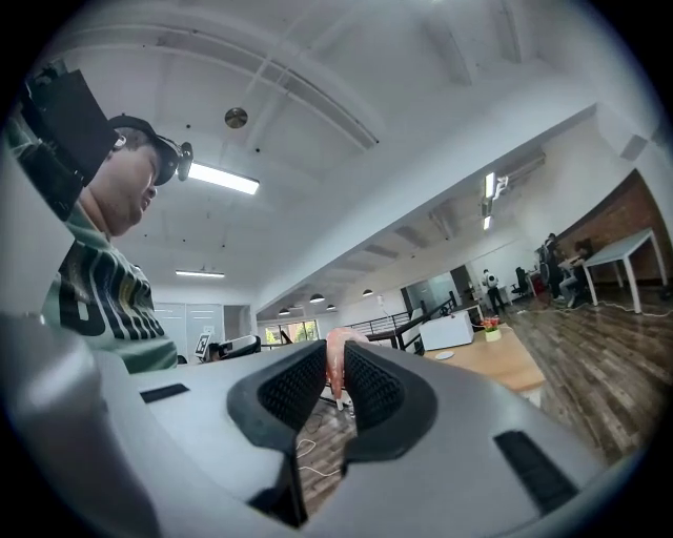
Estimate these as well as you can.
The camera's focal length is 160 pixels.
For the log: distance between the surface at column 235, row 343 and the surface at column 460, row 207 (m)?

5.73 metres

Does the camera see the surface at column 351, row 193 from a shorter distance than the surface at column 460, row 207?

yes

How far would I have to move to get from the surface at column 454, row 142 to the surface at column 194, row 243 in a straight line (m)?

5.65 metres

